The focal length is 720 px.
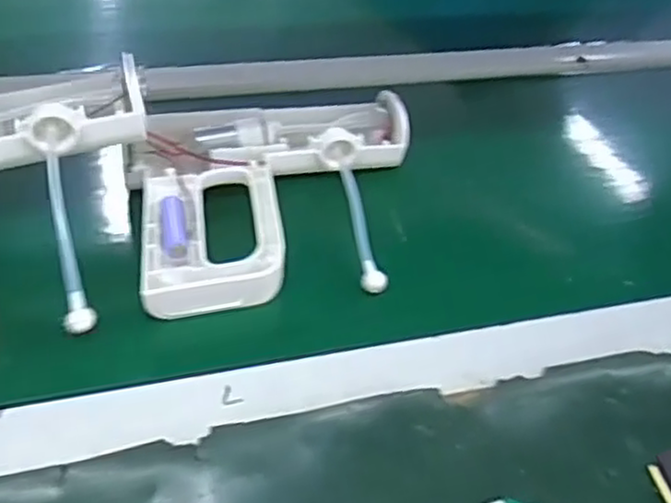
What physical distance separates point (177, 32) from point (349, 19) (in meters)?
0.289

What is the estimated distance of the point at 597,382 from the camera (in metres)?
0.420

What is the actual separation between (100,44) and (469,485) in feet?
2.637

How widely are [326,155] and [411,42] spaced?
76.6 cm

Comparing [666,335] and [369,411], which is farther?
[666,335]

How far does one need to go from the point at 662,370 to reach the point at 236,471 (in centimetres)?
25.0

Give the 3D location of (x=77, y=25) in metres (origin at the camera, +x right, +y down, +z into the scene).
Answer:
(-0.335, -0.295, 0.920)

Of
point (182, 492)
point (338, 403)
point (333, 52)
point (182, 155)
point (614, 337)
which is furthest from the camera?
point (333, 52)

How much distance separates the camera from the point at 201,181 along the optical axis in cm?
50.0

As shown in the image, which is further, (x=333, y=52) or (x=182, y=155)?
(x=333, y=52)

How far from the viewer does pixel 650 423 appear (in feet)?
1.343

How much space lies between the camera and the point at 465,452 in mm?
378

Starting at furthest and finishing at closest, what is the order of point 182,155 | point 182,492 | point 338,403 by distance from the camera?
point 182,155, point 338,403, point 182,492

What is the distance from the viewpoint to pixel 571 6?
1.217 metres

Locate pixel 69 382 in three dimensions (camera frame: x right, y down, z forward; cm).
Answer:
(-15.4, 7.5, 43.3)

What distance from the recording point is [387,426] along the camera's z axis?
1.241ft

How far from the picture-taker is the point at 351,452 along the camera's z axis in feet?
1.202

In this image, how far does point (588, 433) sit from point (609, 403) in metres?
0.026

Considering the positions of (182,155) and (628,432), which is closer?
(628,432)

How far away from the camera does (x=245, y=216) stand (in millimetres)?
480

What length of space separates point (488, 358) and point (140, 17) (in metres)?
0.745

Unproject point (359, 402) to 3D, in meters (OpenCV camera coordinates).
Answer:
(0.013, 0.078, 0.391)

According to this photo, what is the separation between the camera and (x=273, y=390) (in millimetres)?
407
